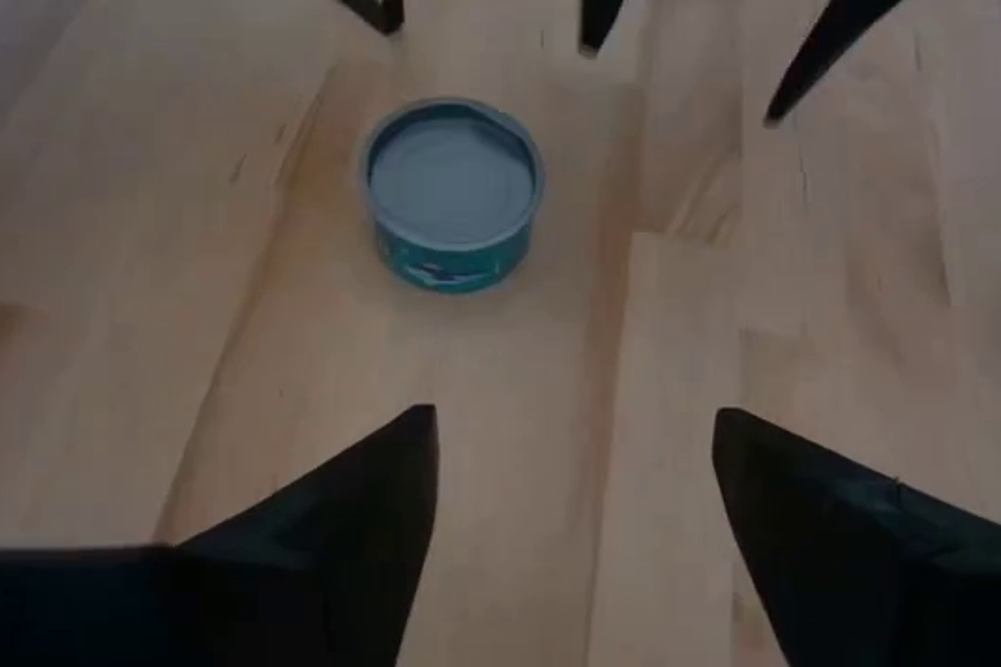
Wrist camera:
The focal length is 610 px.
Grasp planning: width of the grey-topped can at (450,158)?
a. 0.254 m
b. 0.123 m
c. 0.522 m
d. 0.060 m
d

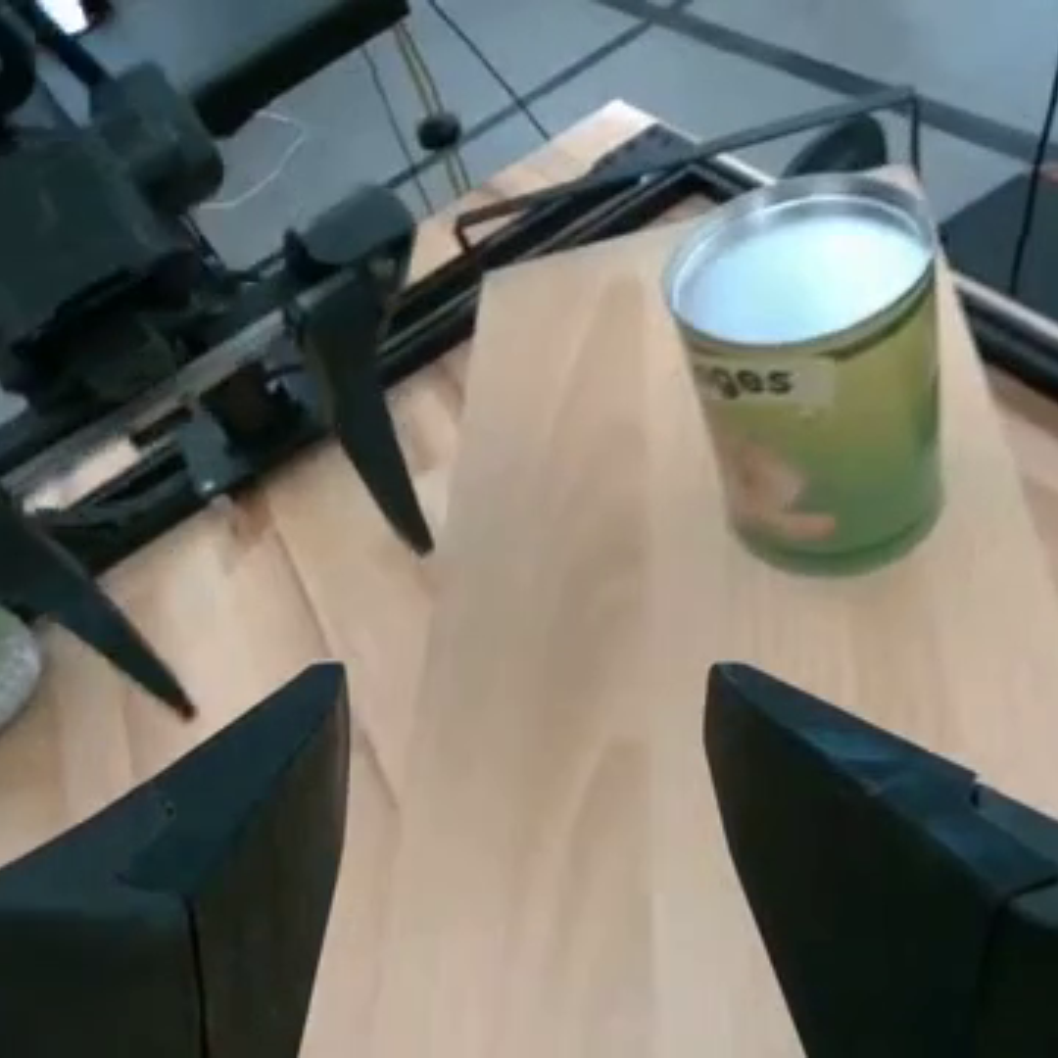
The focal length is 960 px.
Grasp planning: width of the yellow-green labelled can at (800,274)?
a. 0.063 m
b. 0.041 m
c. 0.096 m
a

